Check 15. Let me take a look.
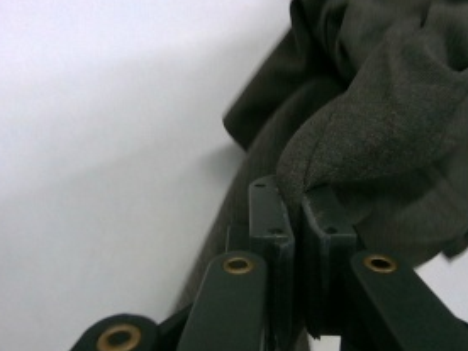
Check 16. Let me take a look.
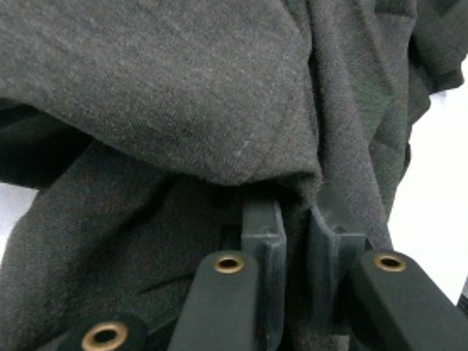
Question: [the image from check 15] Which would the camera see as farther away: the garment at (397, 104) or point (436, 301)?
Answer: The garment at (397, 104) is the more distant one.

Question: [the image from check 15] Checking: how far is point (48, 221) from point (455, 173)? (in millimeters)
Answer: About 194 mm apart.

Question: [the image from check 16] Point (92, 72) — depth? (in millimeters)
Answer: The depth is 65 mm.

